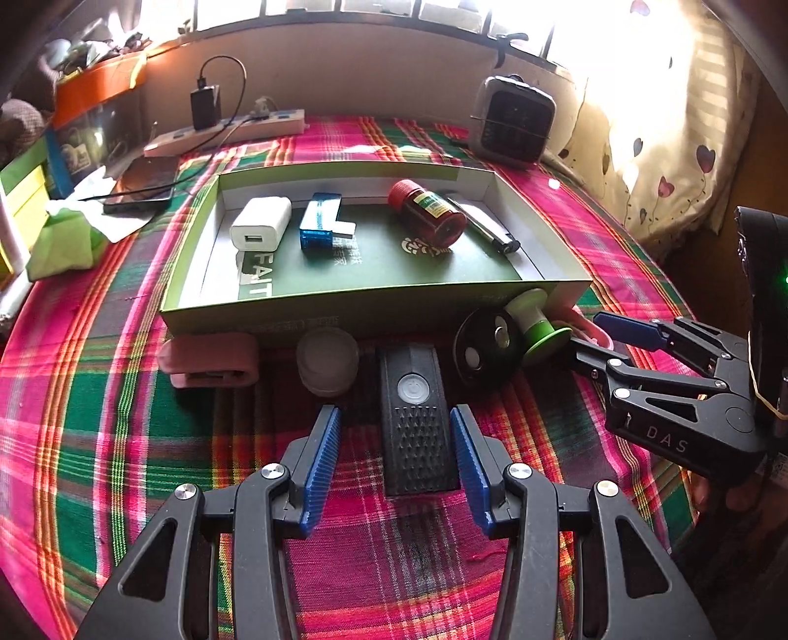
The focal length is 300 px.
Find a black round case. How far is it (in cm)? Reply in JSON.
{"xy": [485, 352], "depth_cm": 13.7}
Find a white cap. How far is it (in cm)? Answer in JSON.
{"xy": [327, 362], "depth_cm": 12.5}
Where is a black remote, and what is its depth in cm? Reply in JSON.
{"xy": [416, 419], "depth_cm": 11.1}
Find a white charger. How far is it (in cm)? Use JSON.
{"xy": [260, 224], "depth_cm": 16.6}
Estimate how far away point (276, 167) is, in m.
0.195
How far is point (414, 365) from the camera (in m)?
0.125
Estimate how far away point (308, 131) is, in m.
0.363
